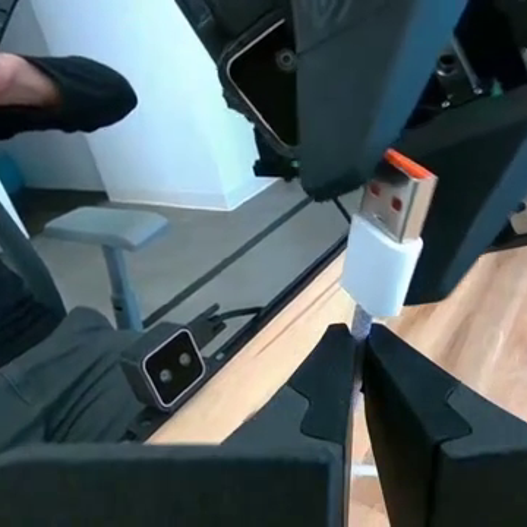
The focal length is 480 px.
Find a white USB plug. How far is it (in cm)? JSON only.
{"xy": [384, 239], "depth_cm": 8.3}
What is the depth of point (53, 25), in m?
2.73
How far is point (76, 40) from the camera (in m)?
2.71
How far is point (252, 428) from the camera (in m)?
0.06
